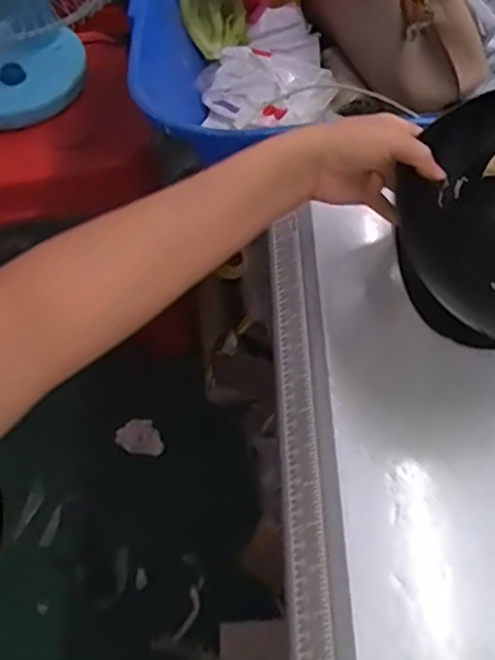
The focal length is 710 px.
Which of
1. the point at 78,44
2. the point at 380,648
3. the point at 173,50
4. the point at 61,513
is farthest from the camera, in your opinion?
the point at 61,513

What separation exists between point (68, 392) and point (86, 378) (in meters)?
0.036

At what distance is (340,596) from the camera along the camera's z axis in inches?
18.17

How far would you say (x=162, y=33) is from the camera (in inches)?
30.12

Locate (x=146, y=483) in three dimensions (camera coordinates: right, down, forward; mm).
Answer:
(-160, 243, 1261)

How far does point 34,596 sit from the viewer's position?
1.147 metres

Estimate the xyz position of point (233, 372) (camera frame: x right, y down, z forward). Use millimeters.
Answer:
(-21, 66, 1254)

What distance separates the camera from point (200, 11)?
831 millimetres

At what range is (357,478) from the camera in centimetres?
49.0

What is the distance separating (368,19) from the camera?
2.412 ft

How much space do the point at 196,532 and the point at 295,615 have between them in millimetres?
778

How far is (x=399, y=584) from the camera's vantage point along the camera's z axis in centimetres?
46.3

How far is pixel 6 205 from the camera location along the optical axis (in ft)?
3.392

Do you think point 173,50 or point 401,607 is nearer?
point 401,607

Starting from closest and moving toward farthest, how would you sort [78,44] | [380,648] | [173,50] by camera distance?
[380,648]
[173,50]
[78,44]

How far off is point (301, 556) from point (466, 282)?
204 millimetres

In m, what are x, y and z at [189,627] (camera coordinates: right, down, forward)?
(-0.078, 0.426, 1.157)

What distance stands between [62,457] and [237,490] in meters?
0.288

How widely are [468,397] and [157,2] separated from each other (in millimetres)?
558

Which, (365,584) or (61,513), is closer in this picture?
(365,584)

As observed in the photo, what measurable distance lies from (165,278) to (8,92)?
0.653 meters

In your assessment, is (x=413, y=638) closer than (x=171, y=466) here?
Yes

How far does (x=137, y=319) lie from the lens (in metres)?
0.463
